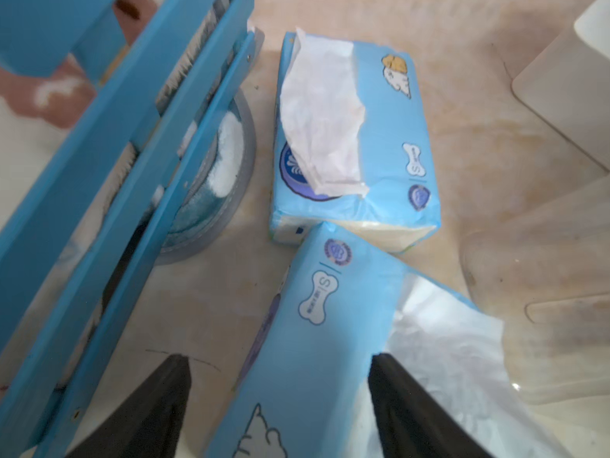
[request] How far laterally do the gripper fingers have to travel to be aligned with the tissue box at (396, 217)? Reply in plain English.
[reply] 2.6 inches to the right to line up with the tissue box at (396, 217).
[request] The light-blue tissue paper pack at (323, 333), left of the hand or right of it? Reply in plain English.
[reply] right
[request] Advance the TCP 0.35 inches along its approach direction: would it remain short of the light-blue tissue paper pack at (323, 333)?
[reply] yes
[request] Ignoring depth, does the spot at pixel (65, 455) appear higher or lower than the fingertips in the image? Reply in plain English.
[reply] In the image, the spot at pixel (65, 455) appears lower than the fingertips.
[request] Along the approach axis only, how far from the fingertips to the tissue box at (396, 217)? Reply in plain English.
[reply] 2.7 inches ahead.
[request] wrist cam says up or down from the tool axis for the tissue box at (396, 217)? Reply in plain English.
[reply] Go up to aim at the tissue box at (396, 217).
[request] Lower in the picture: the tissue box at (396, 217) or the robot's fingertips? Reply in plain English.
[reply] The robot's fingertips are lower in the picture.
